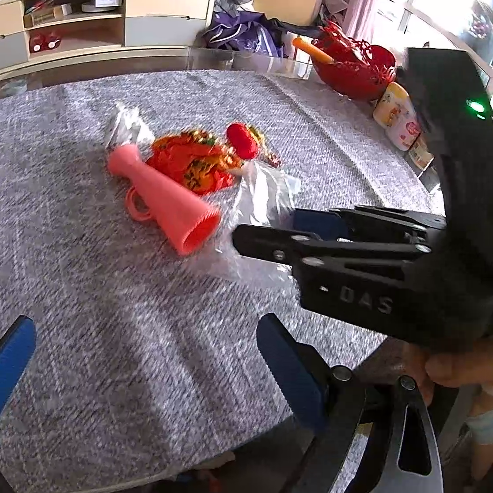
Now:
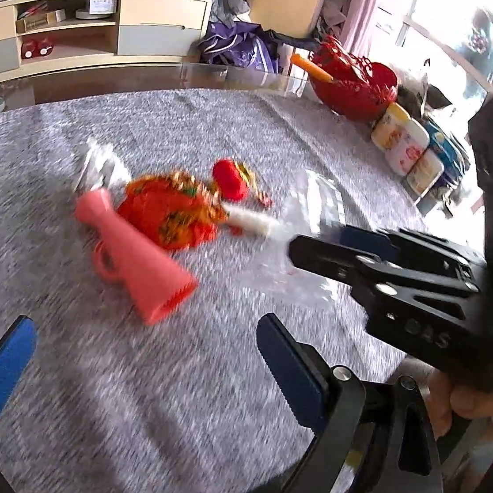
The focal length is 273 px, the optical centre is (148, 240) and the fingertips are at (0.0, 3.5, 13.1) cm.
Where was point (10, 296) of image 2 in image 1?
[48, 239]
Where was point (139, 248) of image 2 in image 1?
[168, 190]
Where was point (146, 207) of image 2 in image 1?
[170, 159]
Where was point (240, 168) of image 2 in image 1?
[251, 130]
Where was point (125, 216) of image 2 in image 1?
[153, 166]
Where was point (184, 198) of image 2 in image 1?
[204, 148]
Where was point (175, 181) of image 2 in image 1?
[196, 136]
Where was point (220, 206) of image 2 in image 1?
[236, 157]
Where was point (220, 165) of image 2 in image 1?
[233, 127]
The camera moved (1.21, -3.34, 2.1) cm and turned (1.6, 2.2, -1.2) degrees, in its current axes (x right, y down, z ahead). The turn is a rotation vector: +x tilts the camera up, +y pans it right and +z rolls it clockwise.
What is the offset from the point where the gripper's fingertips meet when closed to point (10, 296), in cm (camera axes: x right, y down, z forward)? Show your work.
Match in image 1: (48, 239)
Lens distortion: too large to triangulate
Depth ≈ 15.5 cm
Right of the camera ≈ -8.8 cm
Down from the camera ≈ 3.5 cm
Offset = (right, down, depth) - fingertips = (-8.8, 3.5, 15.5) - (0.0, 3.5, 13.1) = (-8.8, 0.0, 2.4) cm
Would the fingertips close on that exact spot? no
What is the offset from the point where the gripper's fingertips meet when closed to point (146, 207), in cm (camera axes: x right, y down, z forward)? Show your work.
Match in image 1: (170, 159)
Lens distortion: too large to triangulate
Depth ≈ 17.6 cm
Right of the camera = (x - centre x) × depth / focal length = (146 - 148) × 17.6 / 273 = -0.1 cm
Down from the camera = (y - centre y) × depth / focal length = (207 - 240) × 17.6 / 273 = -2.1 cm
Offset = (right, down, depth) - fingertips = (-0.1, -2.1, 17.6) - (0.0, 3.5, 13.1) = (-0.1, -5.6, 4.5) cm
Would the fingertips close on that exact spot? no
